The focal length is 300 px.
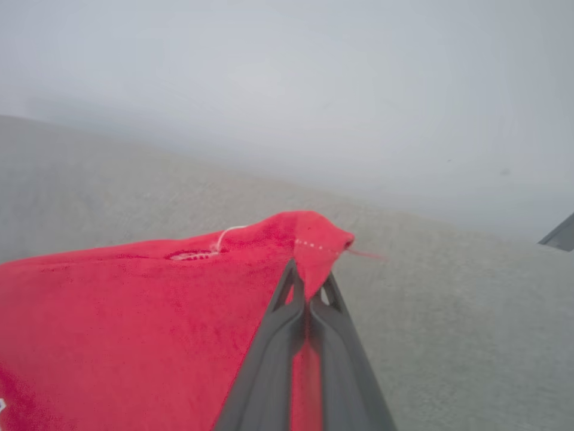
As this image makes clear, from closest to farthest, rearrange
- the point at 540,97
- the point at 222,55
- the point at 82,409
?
the point at 82,409, the point at 540,97, the point at 222,55

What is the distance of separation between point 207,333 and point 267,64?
28.2 centimetres

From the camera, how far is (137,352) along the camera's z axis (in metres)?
0.207

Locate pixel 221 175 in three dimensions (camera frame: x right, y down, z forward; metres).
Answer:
(-0.070, -0.043, 0.320)

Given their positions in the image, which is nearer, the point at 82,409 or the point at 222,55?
the point at 82,409

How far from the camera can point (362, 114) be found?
1.131ft

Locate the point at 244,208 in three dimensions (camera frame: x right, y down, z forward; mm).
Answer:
(-42, -7, 290)

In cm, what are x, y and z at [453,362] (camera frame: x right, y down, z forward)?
(11.7, 10.3, 19.9)

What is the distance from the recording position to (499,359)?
7.79 inches

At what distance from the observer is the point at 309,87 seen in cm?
33.7

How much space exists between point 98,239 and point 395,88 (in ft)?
1.093

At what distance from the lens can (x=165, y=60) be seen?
37.3cm

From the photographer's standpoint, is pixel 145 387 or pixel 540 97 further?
pixel 540 97

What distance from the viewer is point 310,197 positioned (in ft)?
0.957

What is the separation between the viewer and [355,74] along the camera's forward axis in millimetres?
307

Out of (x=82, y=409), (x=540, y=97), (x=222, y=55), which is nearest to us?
(x=82, y=409)

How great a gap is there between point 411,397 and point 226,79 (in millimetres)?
373

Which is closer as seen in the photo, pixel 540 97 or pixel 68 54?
pixel 540 97

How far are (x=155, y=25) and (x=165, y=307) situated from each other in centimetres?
31.0

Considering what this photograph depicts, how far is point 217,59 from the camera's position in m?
0.347

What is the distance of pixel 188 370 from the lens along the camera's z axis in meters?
0.197

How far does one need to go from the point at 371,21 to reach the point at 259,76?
0.460 feet

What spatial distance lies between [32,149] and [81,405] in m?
0.343
